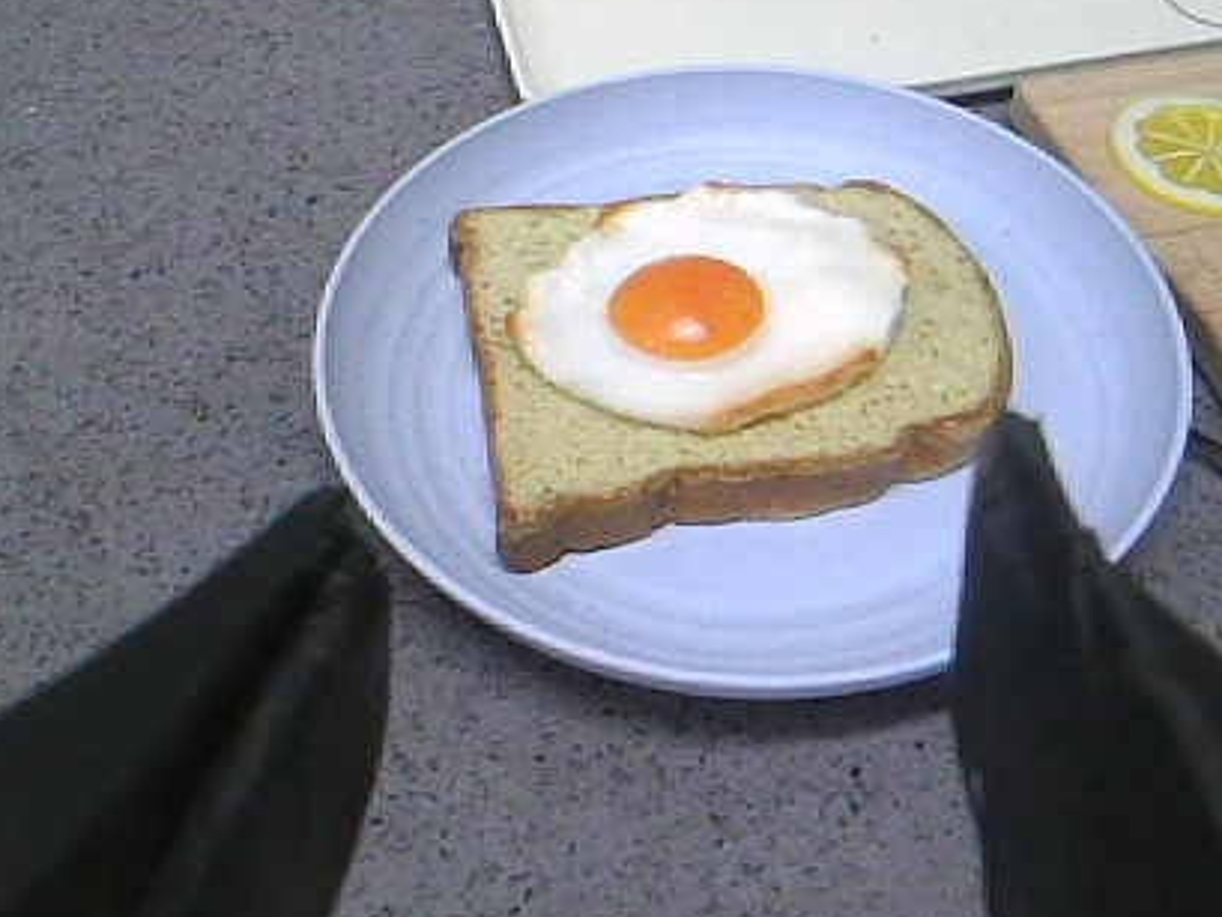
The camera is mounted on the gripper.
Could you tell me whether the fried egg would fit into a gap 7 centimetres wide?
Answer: No
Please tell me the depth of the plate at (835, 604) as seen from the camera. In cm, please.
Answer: 35.1 centimetres
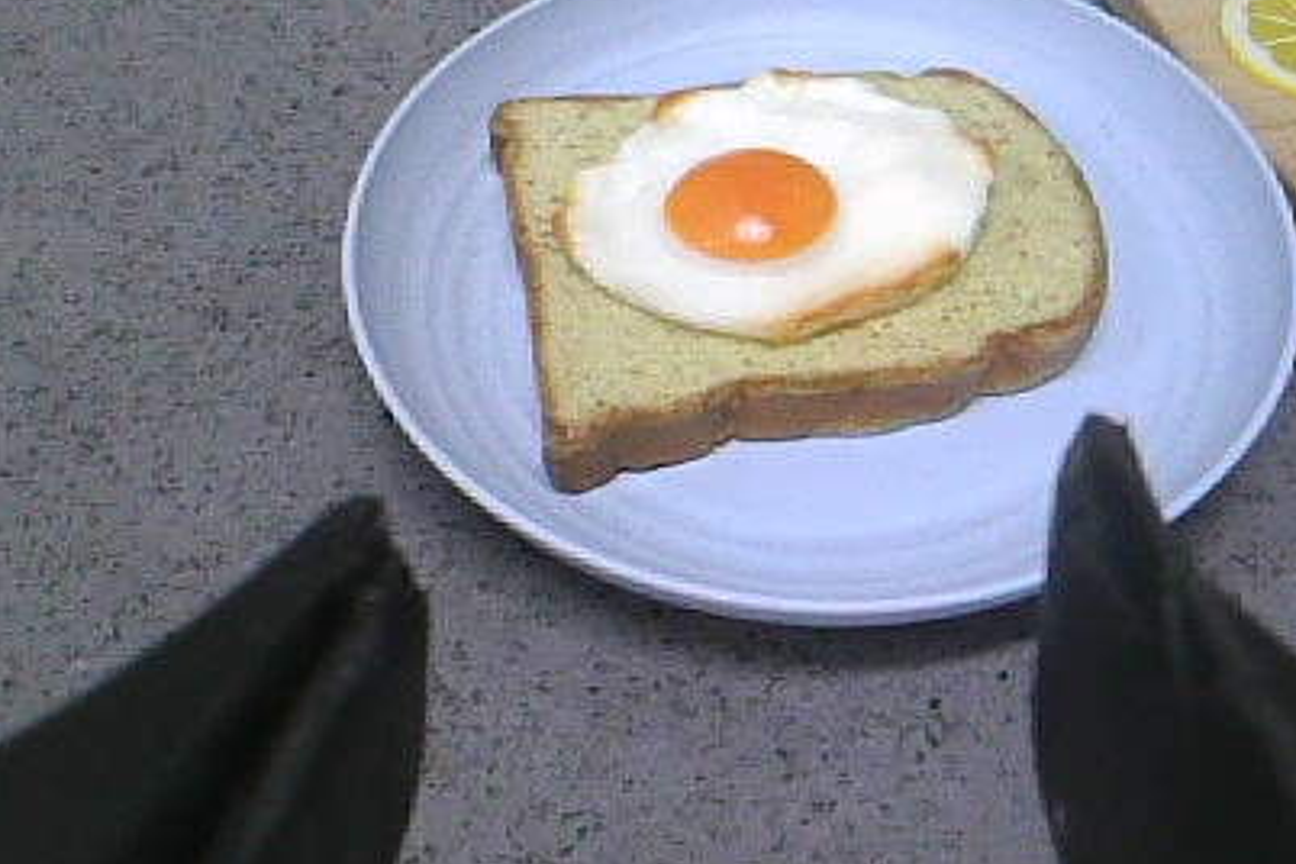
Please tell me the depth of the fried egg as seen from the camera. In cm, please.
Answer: 37.2 centimetres
